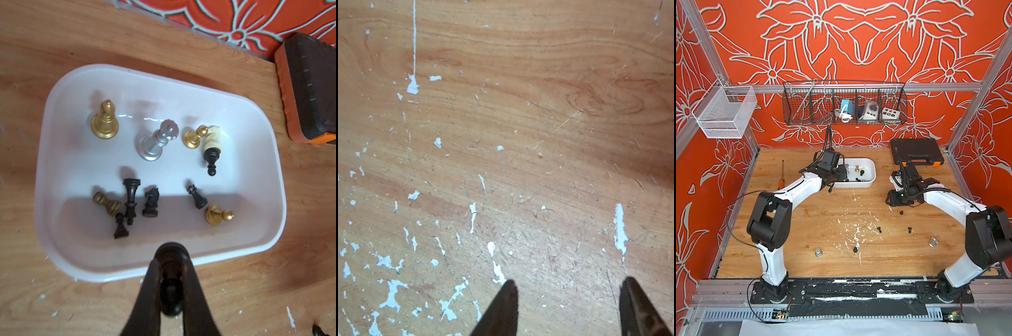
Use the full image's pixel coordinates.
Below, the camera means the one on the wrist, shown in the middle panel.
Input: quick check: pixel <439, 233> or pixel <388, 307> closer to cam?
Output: pixel <439, 233>
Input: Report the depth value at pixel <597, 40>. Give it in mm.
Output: 139
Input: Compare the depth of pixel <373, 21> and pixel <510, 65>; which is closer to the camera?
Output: pixel <510, 65>
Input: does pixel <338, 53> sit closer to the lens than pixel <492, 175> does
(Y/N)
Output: N.
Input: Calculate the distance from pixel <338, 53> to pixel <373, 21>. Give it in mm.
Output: 44
